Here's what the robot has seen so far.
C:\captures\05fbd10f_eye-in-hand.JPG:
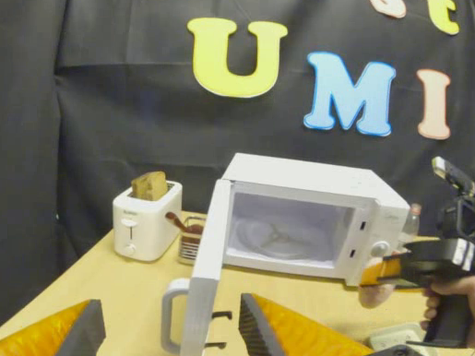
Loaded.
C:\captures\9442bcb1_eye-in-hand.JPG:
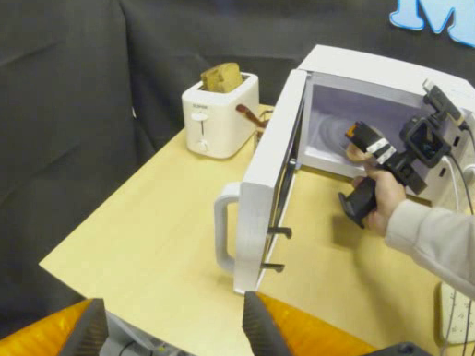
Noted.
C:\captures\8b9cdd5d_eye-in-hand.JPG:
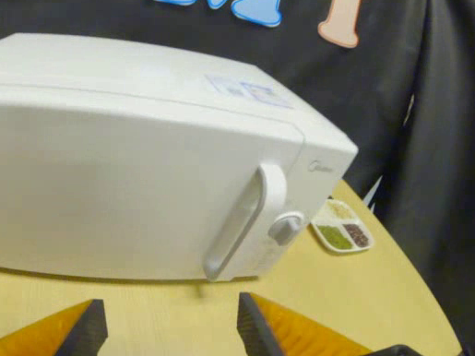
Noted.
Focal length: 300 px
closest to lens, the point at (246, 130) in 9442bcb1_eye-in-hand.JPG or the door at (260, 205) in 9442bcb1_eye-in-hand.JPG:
The door at (260, 205) in 9442bcb1_eye-in-hand.JPG.
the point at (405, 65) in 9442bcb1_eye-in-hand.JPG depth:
0.679 m.
